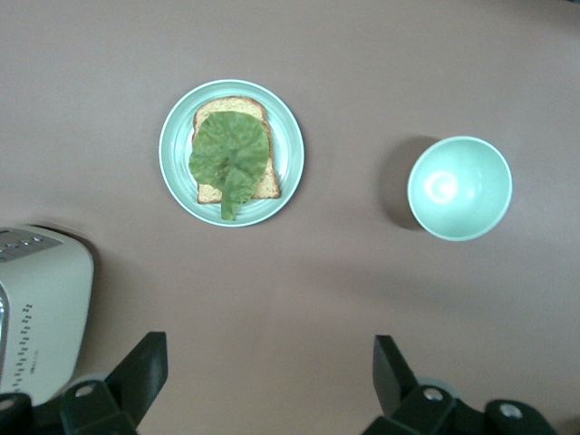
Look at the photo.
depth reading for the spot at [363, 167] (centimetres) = 50
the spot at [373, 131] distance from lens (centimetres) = 50
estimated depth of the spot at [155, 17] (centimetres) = 48
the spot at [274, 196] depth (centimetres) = 49
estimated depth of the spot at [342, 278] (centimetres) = 53
